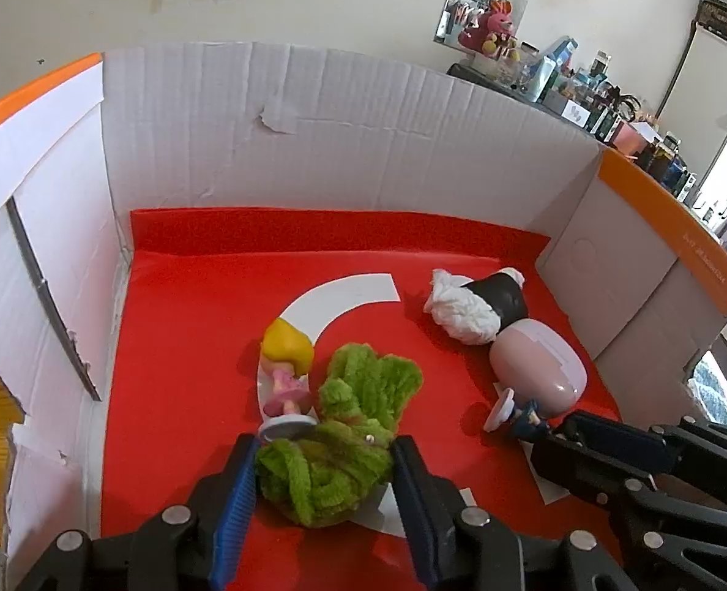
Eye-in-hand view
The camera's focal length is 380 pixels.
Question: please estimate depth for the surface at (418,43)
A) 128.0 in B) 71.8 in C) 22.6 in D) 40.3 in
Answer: D)

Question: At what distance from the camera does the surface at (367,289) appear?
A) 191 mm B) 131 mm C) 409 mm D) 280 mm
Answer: A)

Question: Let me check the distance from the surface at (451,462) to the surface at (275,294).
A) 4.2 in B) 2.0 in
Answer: A)

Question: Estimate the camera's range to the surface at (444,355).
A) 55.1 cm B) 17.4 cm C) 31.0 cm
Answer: B)

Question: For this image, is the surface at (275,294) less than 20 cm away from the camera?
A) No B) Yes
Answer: B)

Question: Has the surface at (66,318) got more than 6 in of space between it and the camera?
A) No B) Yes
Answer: A)

